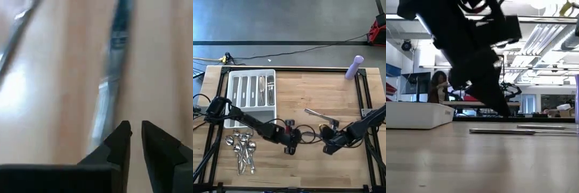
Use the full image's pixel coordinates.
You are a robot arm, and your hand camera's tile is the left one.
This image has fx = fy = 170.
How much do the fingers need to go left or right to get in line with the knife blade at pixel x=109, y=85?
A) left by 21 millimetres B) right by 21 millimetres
A) left by 21 millimetres
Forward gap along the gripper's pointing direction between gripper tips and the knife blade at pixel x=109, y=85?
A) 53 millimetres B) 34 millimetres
A) 53 millimetres
